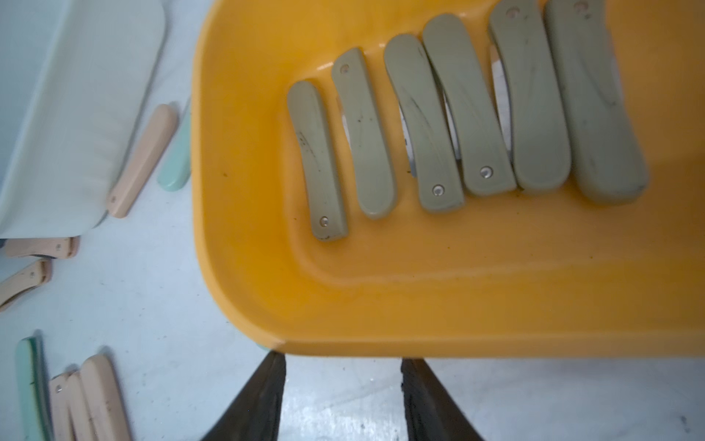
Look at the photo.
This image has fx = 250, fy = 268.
Looking at the image, how far left or right of the fingertips is the yellow box @ (552,274) (inches)?
3.9 inches right.

What is the lateral distance, with direction, from the gripper tips to the white rectangular plastic storage box @ (79,49) (inches)?
7.3 inches left.

need the TCP aimed at the white rectangular plastic storage box @ (79,49), camera frame up or down?
Up.

how much further forward from the gripper tips to the yellow box @ (552,274)
Measure in inches.
About 1.3 inches.

How deep is the white rectangular plastic storage box @ (79,49) relative to the fingertips, in the gripper's pointing direction (inches)?
About 5.5 inches.

